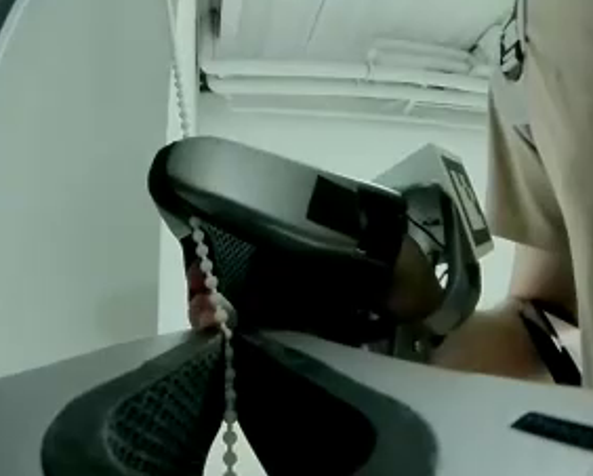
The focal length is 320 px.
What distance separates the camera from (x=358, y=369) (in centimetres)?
8.5

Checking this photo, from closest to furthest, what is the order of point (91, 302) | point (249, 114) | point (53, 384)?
point (53, 384) < point (91, 302) < point (249, 114)

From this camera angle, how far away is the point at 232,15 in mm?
1362

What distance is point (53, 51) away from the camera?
24.6 cm

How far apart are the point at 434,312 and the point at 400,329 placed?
0.018m

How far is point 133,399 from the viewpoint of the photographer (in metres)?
0.066

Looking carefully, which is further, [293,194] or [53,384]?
[293,194]

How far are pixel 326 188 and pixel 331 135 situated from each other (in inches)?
84.23

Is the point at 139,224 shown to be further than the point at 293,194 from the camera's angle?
Yes

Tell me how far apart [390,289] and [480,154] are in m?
2.815

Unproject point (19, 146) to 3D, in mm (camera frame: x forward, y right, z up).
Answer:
(223, -263, 79)

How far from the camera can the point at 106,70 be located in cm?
25.9

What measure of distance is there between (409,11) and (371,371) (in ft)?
7.336

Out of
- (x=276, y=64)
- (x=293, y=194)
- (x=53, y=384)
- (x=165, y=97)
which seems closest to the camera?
(x=53, y=384)

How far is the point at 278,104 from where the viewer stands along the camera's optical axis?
1.982 meters

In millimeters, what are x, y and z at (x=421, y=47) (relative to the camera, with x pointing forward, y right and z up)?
(1945, 923, 1266)

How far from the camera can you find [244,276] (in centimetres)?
13.4

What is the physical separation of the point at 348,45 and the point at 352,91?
1.313ft

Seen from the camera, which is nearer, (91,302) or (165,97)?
(91,302)

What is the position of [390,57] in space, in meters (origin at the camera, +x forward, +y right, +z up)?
(1.812, 0.634, 1.100)

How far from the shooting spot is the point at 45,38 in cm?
24.5

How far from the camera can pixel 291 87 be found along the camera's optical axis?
176.1cm

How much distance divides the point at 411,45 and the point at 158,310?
2.348 meters
